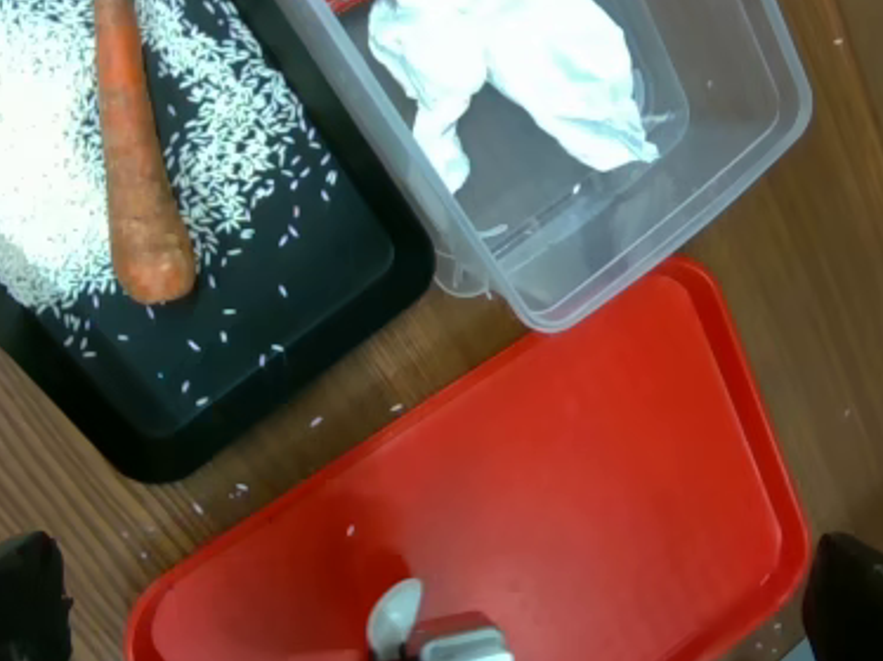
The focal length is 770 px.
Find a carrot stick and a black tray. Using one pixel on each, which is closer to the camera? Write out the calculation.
Carrot stick: pixel (152, 263), depth ≈ 34.3 cm
Black tray: pixel (352, 272), depth ≈ 41.5 cm
Comparison: 34.3 < 41.5
Answer: carrot stick
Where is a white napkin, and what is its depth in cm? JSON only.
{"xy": [482, 17], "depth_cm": 37.5}
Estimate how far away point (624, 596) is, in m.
0.527
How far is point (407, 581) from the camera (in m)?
0.453
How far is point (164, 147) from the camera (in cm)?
36.9
